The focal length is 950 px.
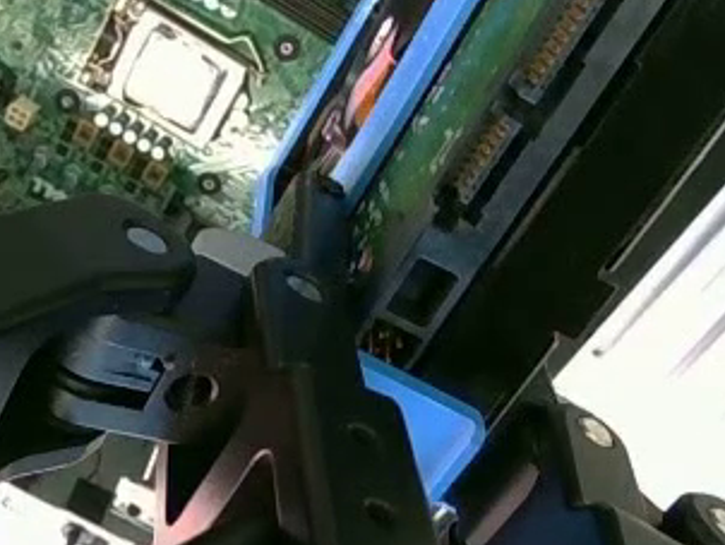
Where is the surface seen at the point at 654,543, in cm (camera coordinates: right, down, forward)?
(3.1, 2.9, 10.2)

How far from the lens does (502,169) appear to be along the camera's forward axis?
4.84 inches

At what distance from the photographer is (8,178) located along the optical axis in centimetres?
45.4

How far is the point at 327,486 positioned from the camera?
82 millimetres

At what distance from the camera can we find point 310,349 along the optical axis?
10.5cm

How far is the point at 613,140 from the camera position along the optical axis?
11.9 cm

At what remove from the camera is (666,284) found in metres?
0.474

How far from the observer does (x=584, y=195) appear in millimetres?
122

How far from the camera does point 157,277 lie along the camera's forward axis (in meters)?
0.111

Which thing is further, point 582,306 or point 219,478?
point 582,306

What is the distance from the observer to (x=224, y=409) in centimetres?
11.9

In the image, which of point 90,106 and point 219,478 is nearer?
point 219,478

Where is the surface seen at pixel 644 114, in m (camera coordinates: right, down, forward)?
(0.034, -0.019, 0.117)

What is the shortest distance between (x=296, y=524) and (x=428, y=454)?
0.174 feet

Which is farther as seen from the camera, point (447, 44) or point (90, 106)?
point (90, 106)

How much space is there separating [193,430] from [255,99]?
32.5 cm

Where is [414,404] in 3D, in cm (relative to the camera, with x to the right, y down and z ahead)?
(0.7, 1.8, 12.9)

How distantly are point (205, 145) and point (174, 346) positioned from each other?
0.333 metres

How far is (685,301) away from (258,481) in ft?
1.379

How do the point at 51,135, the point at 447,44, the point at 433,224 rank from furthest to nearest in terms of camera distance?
the point at 51,135, the point at 447,44, the point at 433,224

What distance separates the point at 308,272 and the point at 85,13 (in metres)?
0.332

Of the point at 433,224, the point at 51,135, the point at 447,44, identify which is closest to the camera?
the point at 433,224
